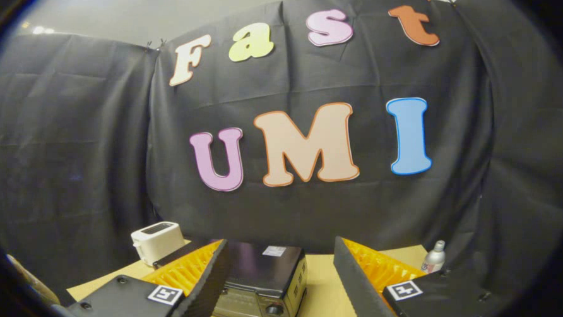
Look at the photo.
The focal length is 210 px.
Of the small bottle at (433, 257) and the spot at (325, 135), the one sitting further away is the spot at (325, 135).
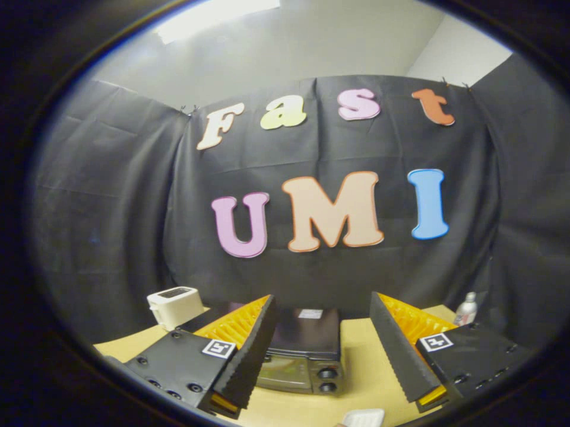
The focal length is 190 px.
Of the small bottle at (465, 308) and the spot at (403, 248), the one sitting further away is the spot at (403, 248).
